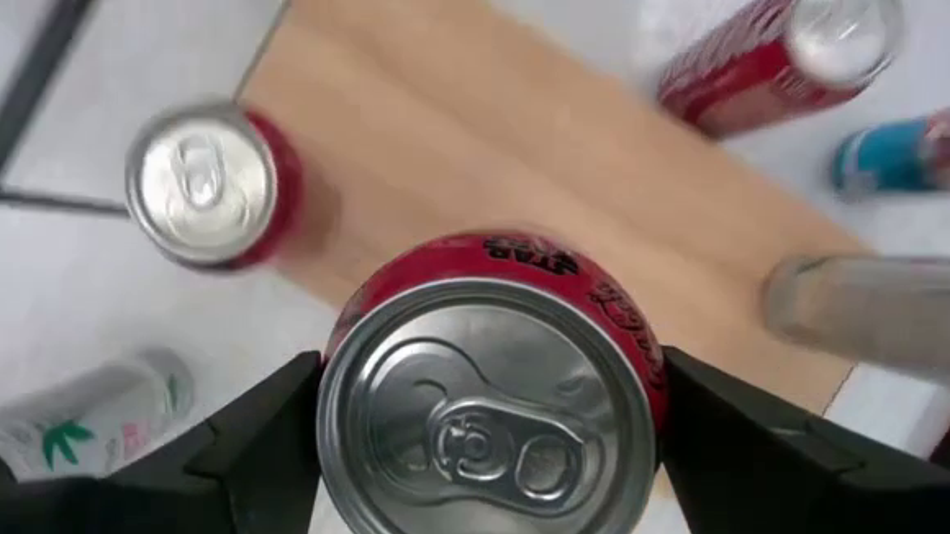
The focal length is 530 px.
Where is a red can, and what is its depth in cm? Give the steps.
Location: (215, 181)
Opposite edges: (128, 185), (300, 185)
Apparent size = 300 − 128 = 172 px
True size ≈ 6.0 cm
Depth = focal length × true size / apparent size = 530 × 6.0 / 172 = 18.5 cm
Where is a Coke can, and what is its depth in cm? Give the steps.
Location: (492, 390)
Opposite edges: (318, 410), (664, 410)
Apparent size = 664 − 318 = 346 px
True size ≈ 5.7 cm
Depth = focal length × true size / apparent size = 530 × 5.7 / 346 = 8.7 cm
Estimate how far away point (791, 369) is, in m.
0.32
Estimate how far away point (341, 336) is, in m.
0.09
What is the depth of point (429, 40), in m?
0.30
